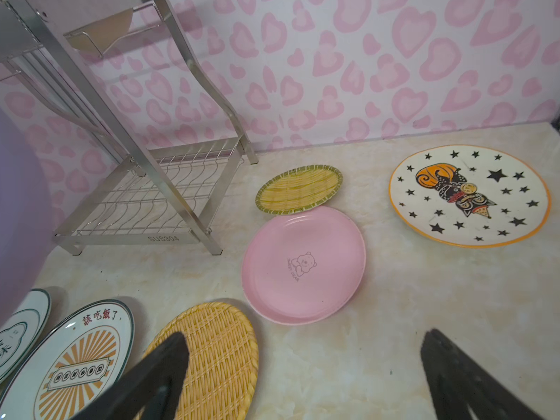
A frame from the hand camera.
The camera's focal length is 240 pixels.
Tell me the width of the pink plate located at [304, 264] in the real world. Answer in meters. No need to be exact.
About 0.20m across.

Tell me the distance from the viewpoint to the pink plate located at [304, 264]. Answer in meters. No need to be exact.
That's 0.39m.

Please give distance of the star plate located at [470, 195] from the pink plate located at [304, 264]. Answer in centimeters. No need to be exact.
It's about 30cm.

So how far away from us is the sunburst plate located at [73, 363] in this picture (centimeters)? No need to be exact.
It's 37cm away.

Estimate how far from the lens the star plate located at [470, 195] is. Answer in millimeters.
It's about 391mm away.

